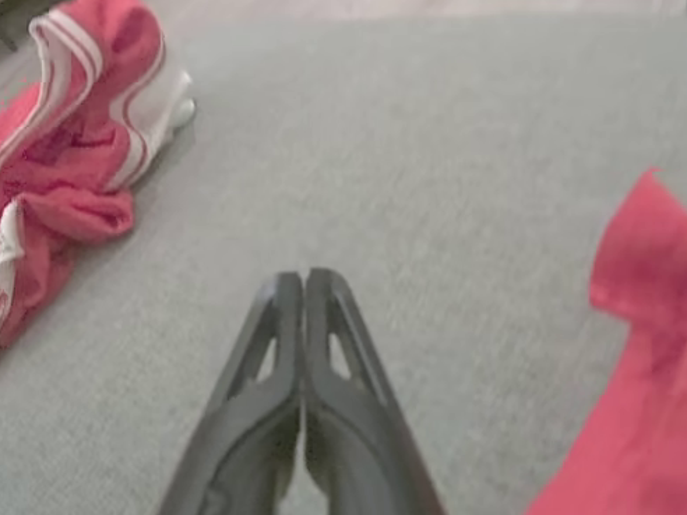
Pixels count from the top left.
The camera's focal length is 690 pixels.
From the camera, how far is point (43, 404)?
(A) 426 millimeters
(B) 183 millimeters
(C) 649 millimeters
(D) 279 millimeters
(D)
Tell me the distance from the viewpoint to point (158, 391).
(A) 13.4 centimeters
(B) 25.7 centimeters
(B)
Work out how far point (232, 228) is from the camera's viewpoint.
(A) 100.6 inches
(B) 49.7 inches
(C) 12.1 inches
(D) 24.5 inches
(C)
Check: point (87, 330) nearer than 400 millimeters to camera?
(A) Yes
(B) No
(A)
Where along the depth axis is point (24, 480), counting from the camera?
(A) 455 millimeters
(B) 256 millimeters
(B)
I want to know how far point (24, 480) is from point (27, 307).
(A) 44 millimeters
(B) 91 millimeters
(B)
